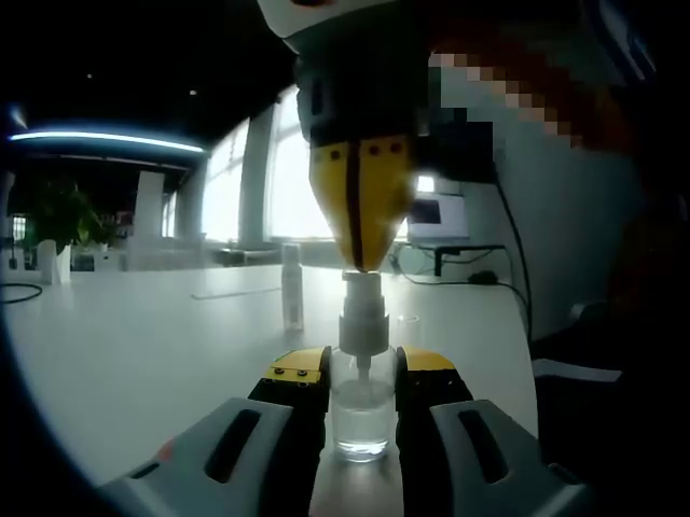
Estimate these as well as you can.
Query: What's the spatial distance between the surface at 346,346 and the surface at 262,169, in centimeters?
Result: roughly 280.6 centimeters
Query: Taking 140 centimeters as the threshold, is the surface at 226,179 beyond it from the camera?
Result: yes
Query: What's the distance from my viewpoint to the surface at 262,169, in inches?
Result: 98.0 inches or so.
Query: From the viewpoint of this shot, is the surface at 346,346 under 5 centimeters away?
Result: no
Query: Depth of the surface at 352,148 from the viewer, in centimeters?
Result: Roughly 9.6 centimeters from the viewpoint.
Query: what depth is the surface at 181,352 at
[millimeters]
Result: About 205 millimeters from the camera.
